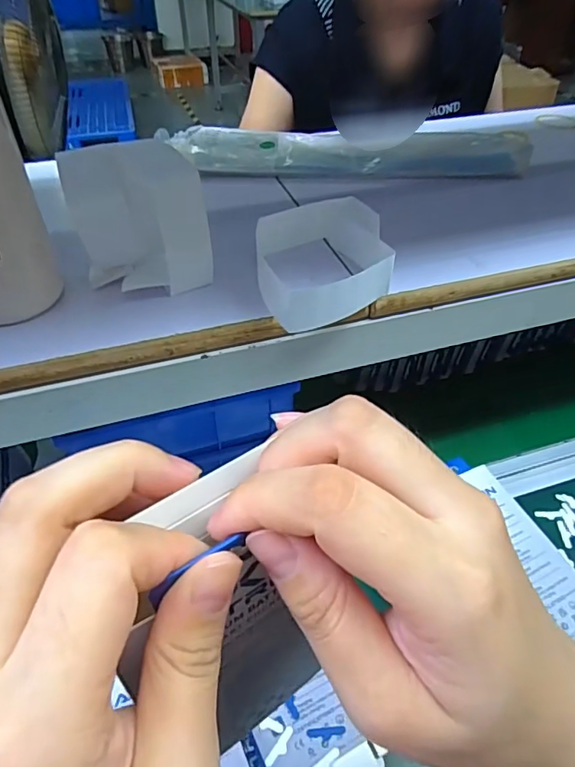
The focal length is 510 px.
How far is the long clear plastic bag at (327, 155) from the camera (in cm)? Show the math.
Edges: (172, 147), (532, 155)
True span: about 33.6 cm
Apparent span = sqrt((532 - 172)^2 + (155 - 147)^2) = 360 px
Distance from the camera = focal length * true span / apparent span = 510 * 33.6 / 360 = 47.6 cm
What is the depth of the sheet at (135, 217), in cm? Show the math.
Edges: (66, 207), (206, 208)
True span: about 8.2 cm
Apparent span = sqrt((206 - 66)^2 + (208 - 207)^2) = 140 px
Distance from the camera = focal length * true span / apparent span = 510 * 8.2 / 140 = 29.9 cm
